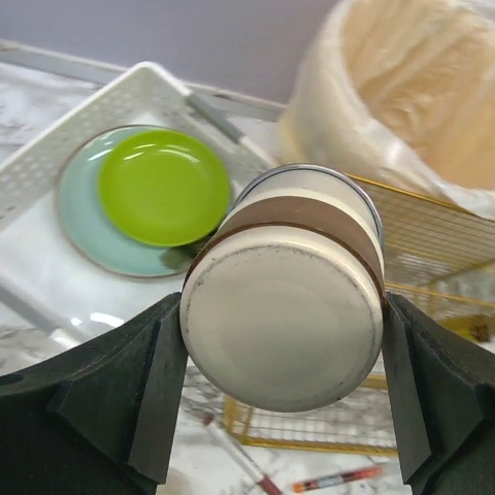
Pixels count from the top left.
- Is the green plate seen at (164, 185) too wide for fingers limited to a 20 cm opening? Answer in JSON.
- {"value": false}
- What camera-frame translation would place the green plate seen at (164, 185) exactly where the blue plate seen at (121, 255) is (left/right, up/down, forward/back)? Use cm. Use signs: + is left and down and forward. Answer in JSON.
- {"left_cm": 3.8, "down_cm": 8.6, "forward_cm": -3.6}
